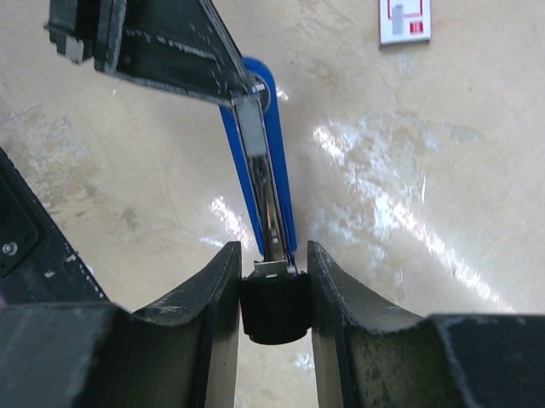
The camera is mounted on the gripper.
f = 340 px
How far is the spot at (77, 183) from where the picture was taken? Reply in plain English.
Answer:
In camera coordinates, the spot at (77, 183) has a depth of 34.8cm.
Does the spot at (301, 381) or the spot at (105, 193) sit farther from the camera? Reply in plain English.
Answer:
Between the spot at (301, 381) and the spot at (105, 193), the greater distance from the camera belongs to the spot at (105, 193).
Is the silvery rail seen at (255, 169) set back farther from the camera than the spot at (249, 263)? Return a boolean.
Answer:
False
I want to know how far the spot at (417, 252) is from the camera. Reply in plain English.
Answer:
The distance between the lens and the spot at (417, 252) is 26.2cm.
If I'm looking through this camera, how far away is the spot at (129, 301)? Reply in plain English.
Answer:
As far as I can tell, the spot at (129, 301) is 32.1cm from the camera.
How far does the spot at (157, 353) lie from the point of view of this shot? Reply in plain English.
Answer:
From where the picture was taken, the spot at (157, 353) is about 4.8cm away.
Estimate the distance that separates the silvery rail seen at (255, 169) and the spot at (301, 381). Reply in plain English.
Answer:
The actual distance between the silvery rail seen at (255, 169) and the spot at (301, 381) is close to 18.7cm.
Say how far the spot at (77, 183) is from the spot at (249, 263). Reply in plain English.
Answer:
The direct distance between the spot at (77, 183) and the spot at (249, 263) works out to 20.7cm.
